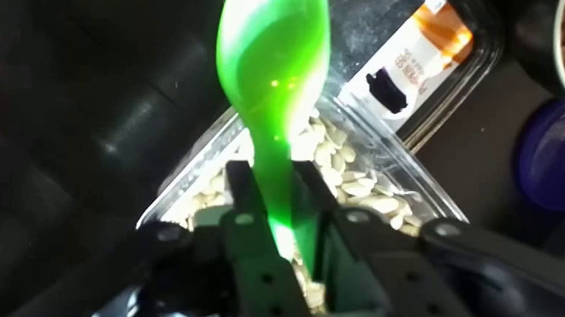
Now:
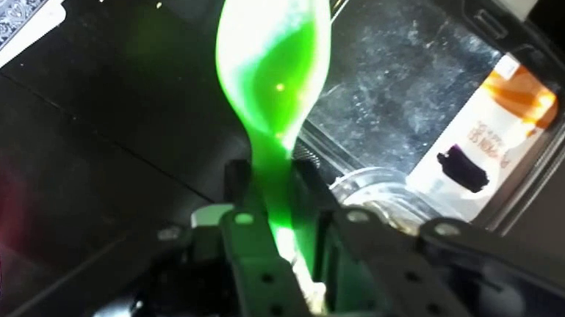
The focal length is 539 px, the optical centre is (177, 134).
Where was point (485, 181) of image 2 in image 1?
[404, 104]
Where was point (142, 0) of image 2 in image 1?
out of view
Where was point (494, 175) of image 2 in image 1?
[412, 99]
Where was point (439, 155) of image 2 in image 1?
[368, 75]
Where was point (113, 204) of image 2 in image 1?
[73, 85]
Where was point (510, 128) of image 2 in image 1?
[431, 58]
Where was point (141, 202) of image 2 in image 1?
[99, 86]
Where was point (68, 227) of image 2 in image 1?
[28, 103]
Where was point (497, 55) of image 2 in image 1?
out of view
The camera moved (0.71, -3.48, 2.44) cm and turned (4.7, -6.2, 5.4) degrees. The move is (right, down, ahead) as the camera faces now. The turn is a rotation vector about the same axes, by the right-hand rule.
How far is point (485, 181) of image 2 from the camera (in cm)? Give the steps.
In image 1: (404, 104)
Lens distortion: small
With the camera's turn undone = (404, 104) rotated by (-4.7, 6.2, -5.4) degrees = (473, 123)
Parallax in y = 123 - 181 = -58 px
Pixels from centre = 123 - 134 = -11 px
Depth = (focal length × move down - pixels from centre × move ahead) / parallax = (539 × (-3.48) - (-11) × 2.44) / (-58) = (-1875.72 - (-26.84)) / (-58) = -1848.88 / (-58) = 31.9 cm
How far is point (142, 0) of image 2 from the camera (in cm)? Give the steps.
In image 1: out of view, so can't triangulate
Depth by eye ≈ 26.1 cm
